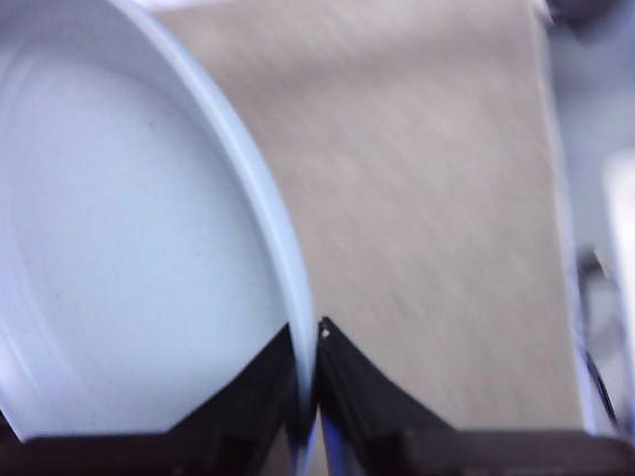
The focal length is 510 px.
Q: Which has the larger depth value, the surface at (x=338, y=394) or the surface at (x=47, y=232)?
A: surface at (x=47, y=232)
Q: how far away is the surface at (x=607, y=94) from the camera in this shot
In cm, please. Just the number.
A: 135.6
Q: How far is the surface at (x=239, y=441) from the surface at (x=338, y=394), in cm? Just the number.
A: 3.0
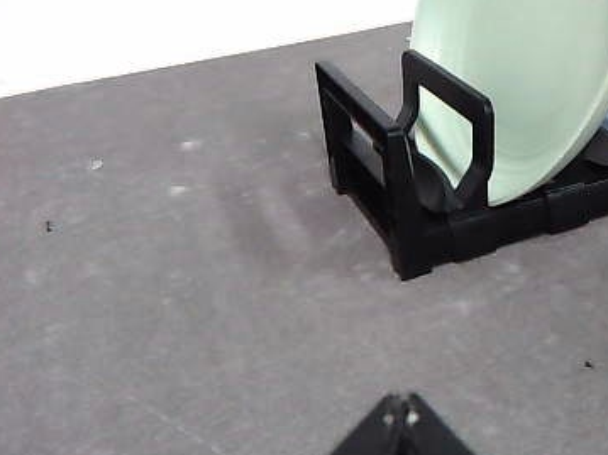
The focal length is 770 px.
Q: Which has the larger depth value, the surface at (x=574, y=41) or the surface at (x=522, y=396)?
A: surface at (x=574, y=41)
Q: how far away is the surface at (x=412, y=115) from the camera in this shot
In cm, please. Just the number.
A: 44.5
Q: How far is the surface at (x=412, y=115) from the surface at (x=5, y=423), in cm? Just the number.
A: 26.1
